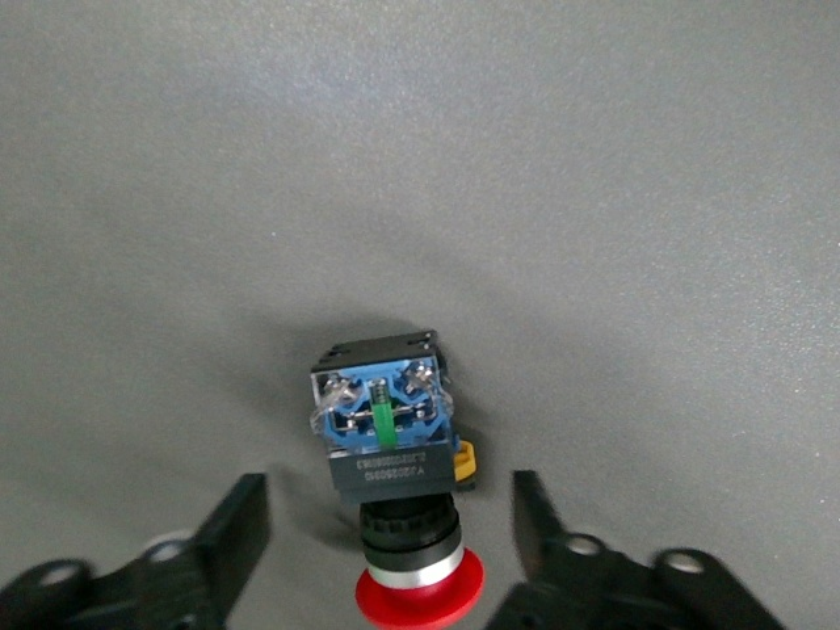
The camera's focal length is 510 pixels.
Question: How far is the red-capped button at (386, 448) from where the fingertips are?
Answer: I'd put it at 4.3 centimeters.

